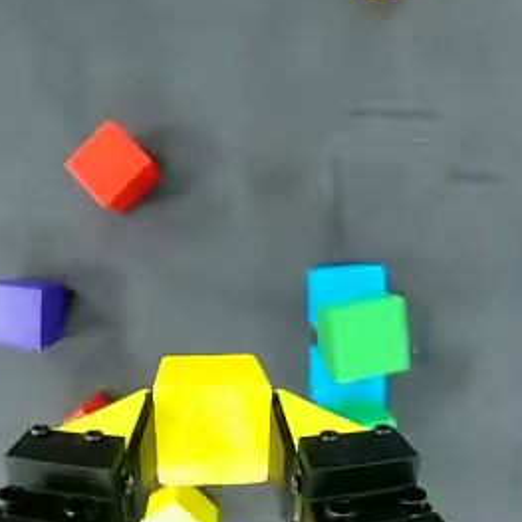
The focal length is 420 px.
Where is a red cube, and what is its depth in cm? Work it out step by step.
Pixel: (110, 167)
Endpoints: (90, 193), (138, 145)
Size in the image = sqrt((138 - 90)^2 + (193 - 145)^2) = 68 px
True size ≈ 3.0 cm
Distance from the camera = focal length * true size / size in the image = 420 * 3.0 / 68 = 18.5 cm
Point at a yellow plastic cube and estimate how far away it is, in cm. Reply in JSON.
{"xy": [211, 397], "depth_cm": 10.1}
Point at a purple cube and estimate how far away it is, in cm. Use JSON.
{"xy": [26, 306], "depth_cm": 17.8}
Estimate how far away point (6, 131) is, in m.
0.213
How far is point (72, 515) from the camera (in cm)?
5.7
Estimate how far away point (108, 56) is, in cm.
21.5
